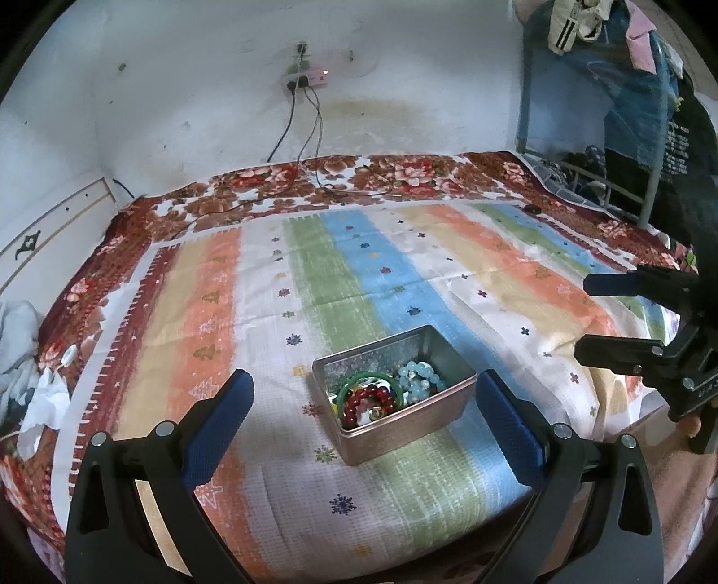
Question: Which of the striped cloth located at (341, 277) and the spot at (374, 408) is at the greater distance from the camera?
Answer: The striped cloth located at (341, 277).

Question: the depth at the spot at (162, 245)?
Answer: 64.2 centimeters.

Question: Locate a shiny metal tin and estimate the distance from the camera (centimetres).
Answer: (406, 420), 22.1 centimeters

